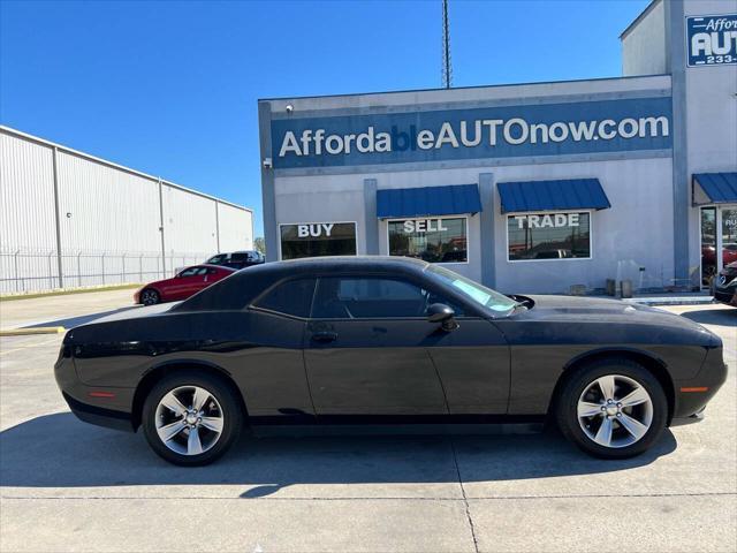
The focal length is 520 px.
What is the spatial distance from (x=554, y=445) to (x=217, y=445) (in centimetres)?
263

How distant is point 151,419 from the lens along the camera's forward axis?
3947 mm

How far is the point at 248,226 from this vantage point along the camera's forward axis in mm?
75750

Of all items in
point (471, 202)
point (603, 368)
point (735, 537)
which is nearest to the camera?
point (735, 537)

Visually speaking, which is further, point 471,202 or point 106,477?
point 471,202

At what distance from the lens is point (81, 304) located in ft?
68.0

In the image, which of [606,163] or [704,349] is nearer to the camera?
[704,349]

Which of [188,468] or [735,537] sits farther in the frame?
[188,468]

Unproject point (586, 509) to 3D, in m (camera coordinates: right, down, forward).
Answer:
(1.31, 1.40, 3.13)

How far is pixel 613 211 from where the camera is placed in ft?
48.7

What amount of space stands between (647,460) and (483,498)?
139 centimetres

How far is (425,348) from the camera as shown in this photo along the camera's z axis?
3754 mm

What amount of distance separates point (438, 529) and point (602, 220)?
13.8 meters

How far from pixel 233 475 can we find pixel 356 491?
0.96 m

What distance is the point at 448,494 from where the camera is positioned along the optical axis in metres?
3.38

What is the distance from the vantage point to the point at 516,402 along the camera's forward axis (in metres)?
3.77

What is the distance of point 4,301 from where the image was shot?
2556cm

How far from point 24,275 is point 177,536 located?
3313 cm

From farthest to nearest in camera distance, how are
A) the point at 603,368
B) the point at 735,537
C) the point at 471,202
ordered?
the point at 471,202
the point at 603,368
the point at 735,537

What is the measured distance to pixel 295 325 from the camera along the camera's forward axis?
3.94 metres

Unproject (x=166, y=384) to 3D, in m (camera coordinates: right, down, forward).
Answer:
(-1.53, 0.82, 3.94)

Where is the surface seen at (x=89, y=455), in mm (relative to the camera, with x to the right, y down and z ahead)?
(-2308, 1480, 4289)

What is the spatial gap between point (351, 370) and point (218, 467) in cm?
127
